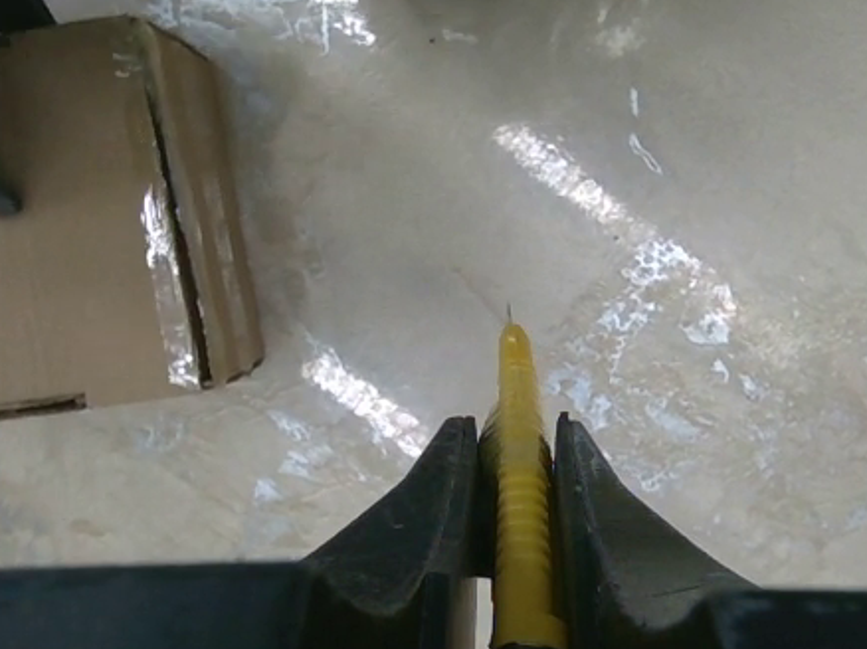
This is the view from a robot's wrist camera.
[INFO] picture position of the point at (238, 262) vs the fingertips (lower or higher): Higher.
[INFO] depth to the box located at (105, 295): 9.0 inches.
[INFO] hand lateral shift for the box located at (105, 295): 4.8 inches left.
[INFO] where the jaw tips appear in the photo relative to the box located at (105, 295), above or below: Below.
